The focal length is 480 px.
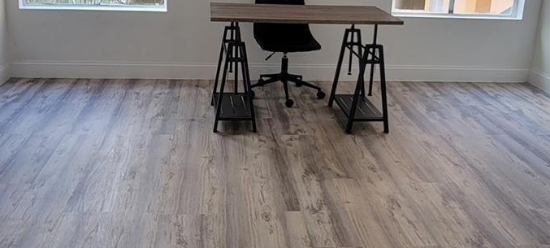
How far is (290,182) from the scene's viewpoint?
2.59 metres

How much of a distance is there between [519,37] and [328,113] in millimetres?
2048

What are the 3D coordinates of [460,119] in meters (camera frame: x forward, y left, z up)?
(3.56, -1.32, 0.05)

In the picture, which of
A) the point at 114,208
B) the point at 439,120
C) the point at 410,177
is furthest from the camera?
the point at 439,120

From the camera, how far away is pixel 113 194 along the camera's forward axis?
235 cm

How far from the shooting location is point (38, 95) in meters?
3.55

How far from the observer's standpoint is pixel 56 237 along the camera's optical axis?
6.64ft

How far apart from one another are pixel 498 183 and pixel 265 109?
1606 mm

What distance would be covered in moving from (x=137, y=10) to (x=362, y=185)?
7.83 feet

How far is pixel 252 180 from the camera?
2.58m

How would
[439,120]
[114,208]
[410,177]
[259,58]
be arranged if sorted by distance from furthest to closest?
[259,58], [439,120], [410,177], [114,208]

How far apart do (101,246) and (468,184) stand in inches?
73.6

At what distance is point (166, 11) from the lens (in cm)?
387

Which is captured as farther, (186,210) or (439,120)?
(439,120)

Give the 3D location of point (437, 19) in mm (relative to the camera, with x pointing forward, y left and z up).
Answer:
(4172, -1400, 928)

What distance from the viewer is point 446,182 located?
2.68m

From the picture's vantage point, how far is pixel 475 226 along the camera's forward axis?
231 centimetres

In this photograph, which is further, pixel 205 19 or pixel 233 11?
pixel 205 19

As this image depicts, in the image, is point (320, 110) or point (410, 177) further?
point (320, 110)

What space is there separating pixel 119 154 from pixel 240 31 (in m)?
1.64

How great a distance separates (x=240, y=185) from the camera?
252cm

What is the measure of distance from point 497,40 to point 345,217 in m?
2.84

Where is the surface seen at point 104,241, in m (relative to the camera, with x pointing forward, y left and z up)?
(2.03, 0.72, -0.47)
